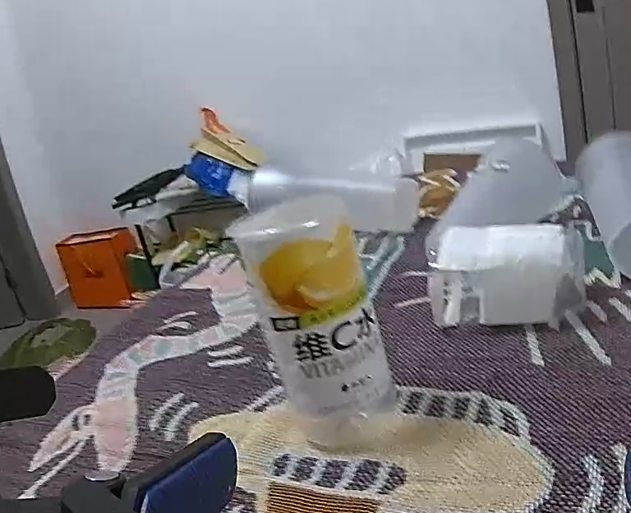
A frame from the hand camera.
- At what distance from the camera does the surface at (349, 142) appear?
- It's about 2.121 m away.
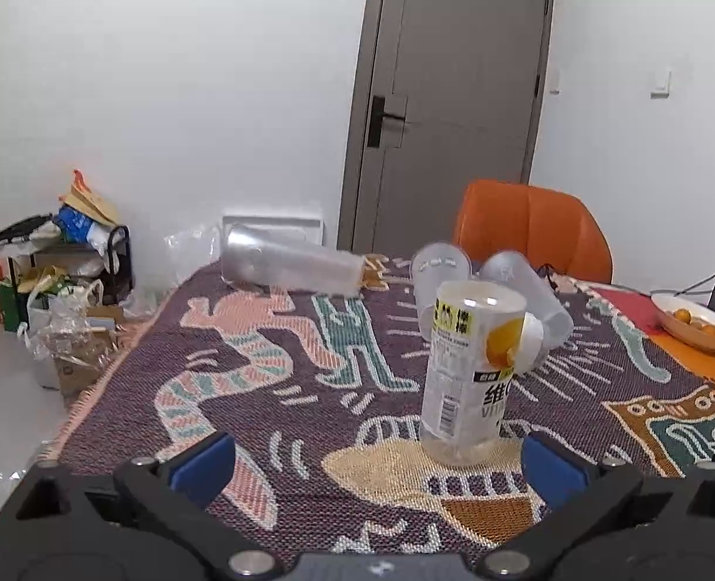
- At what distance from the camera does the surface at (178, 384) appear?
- It's about 0.355 m away.
